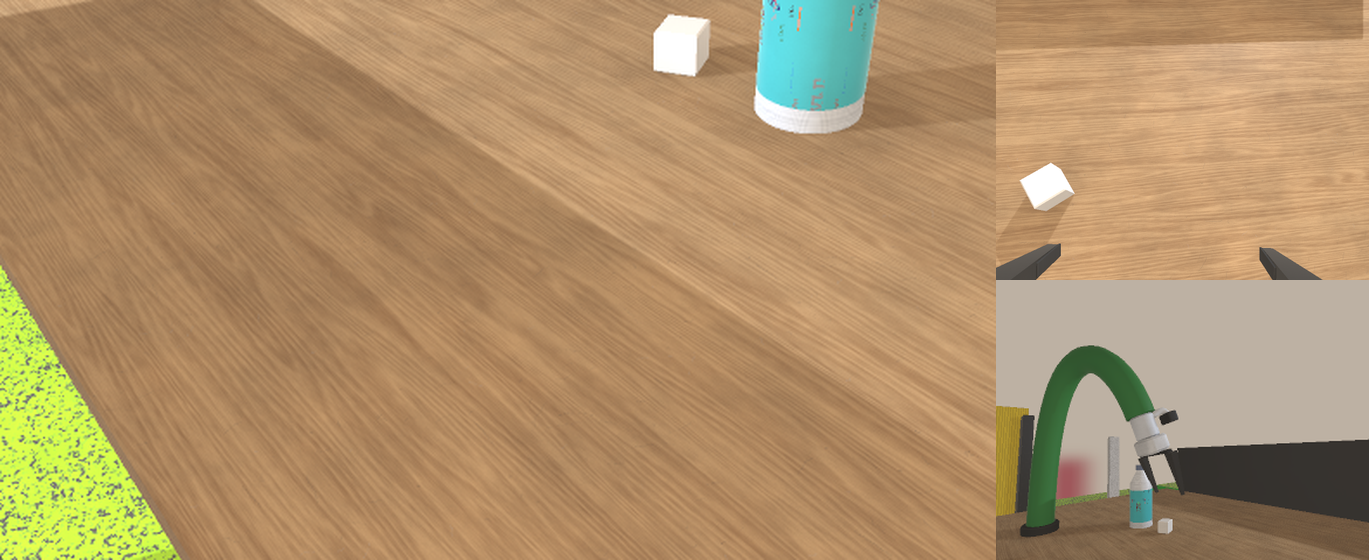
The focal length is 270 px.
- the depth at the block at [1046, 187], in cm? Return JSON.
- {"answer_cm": 22.5}
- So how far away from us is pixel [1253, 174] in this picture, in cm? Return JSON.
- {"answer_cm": 27.5}
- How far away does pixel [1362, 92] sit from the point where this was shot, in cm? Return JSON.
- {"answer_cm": 32.1}
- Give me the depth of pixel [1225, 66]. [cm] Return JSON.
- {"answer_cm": 31.5}
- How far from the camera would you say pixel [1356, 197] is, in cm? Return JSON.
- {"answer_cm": 27.8}
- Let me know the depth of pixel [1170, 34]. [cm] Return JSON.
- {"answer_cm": 32.2}
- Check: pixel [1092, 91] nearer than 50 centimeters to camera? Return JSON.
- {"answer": true}
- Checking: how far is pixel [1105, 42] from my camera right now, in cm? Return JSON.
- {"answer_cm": 31.0}
